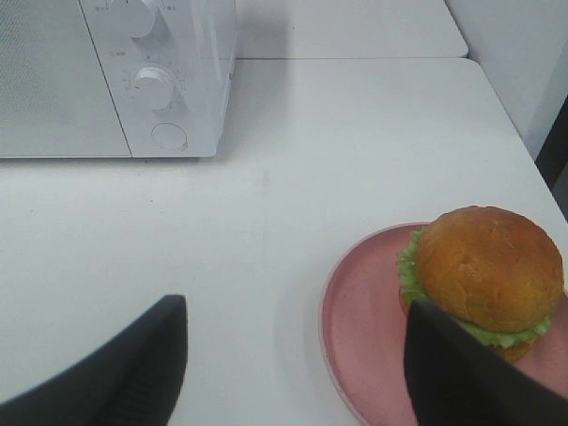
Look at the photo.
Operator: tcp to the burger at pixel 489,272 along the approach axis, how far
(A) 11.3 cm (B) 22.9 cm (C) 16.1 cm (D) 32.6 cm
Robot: C
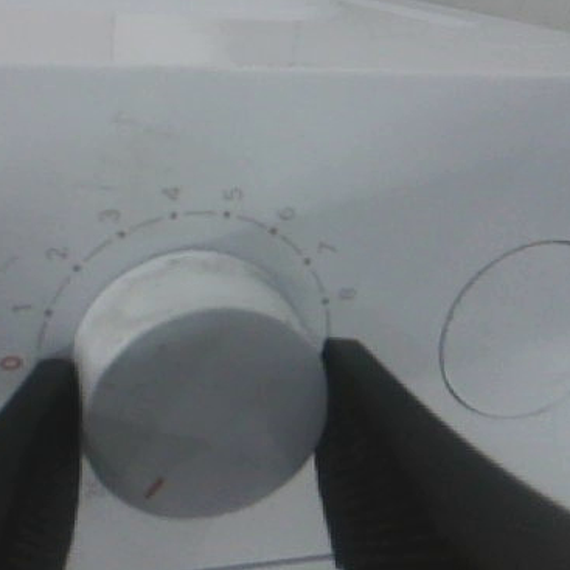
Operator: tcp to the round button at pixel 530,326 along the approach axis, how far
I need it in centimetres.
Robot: 2.0 cm
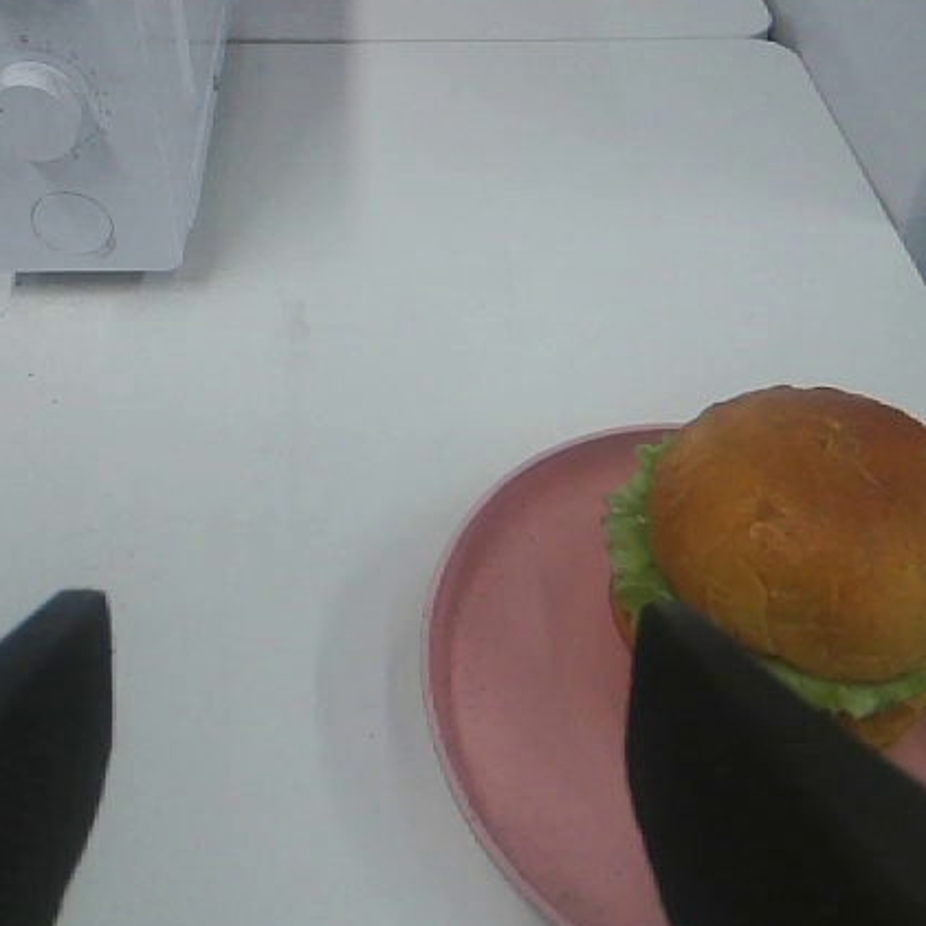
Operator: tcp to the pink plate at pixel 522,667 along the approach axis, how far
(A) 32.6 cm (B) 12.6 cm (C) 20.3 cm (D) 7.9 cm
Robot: C
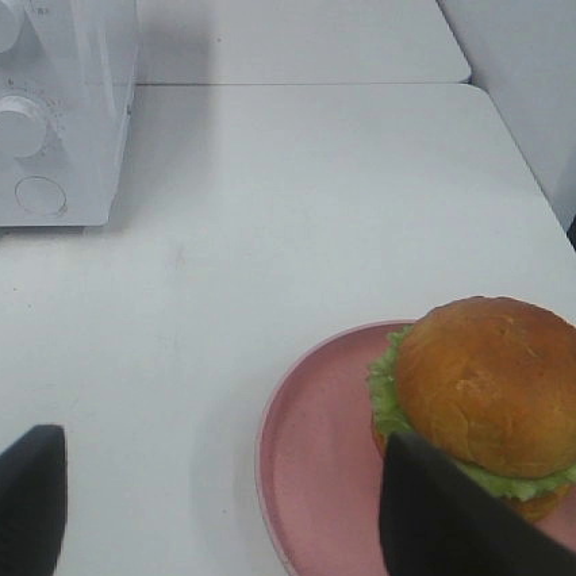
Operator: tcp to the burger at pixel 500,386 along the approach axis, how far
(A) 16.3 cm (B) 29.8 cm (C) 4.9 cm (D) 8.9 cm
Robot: A
